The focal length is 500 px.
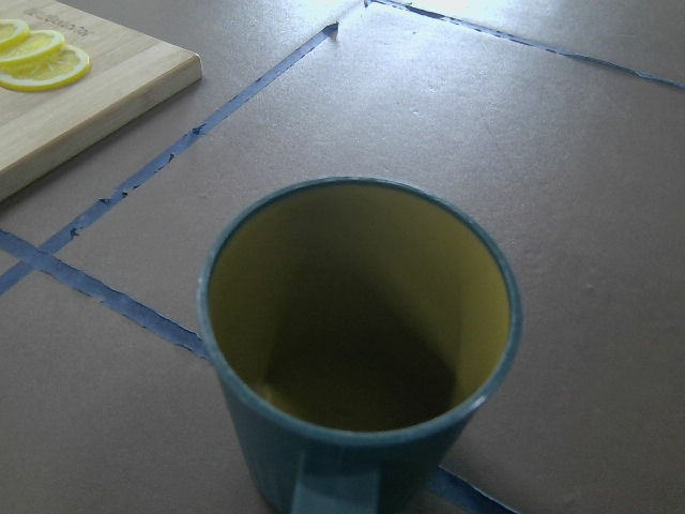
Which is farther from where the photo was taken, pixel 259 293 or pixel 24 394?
pixel 24 394

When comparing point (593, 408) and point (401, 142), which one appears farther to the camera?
point (401, 142)

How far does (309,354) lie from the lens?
0.205 m

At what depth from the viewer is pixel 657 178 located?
0.325 metres

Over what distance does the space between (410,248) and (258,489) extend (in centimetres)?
10.3

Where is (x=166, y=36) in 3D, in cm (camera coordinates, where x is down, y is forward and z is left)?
(-18.2, 40.5, 14.4)

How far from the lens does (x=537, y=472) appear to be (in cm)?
19.4

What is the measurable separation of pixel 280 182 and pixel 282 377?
13.4 centimetres

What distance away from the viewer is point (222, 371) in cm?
11.1

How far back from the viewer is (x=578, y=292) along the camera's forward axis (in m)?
0.256

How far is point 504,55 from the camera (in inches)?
16.71

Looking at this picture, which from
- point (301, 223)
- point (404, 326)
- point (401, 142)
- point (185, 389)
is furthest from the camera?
point (401, 142)

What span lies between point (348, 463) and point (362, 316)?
0.285 ft

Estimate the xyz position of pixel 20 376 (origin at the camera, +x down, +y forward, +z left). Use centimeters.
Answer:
(4.8, 20.6, 13.4)

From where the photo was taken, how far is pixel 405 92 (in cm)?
37.4

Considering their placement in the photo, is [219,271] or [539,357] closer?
[219,271]

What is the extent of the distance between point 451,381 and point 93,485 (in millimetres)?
135

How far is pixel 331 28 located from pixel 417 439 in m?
0.407

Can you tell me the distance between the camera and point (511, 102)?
37.5 cm

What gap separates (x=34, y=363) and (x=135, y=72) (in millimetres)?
215

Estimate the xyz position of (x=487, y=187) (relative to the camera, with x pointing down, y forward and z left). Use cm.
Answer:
(-4.4, 30.7, -8.9)

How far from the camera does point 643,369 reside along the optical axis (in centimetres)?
22.8

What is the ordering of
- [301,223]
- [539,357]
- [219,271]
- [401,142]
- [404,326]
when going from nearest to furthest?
[219,271]
[301,223]
[404,326]
[539,357]
[401,142]
